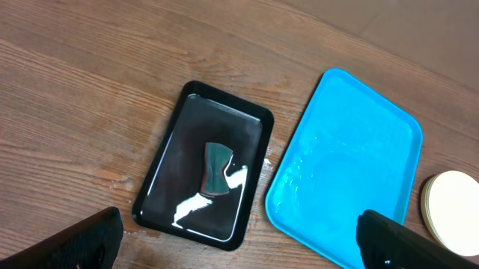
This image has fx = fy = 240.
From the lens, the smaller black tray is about 0.49 m away.
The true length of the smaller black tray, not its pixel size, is 0.27 m.
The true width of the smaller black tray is 0.19 m.
